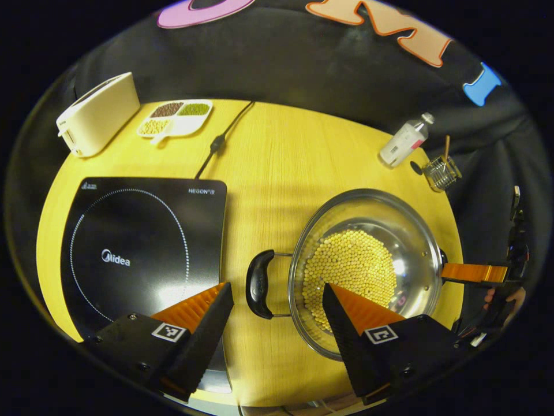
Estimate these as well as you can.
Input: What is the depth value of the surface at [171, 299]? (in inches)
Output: 5.9in
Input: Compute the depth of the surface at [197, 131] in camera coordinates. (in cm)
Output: 32.3cm
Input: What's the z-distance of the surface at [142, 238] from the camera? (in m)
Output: 0.172m
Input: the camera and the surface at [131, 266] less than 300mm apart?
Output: Yes
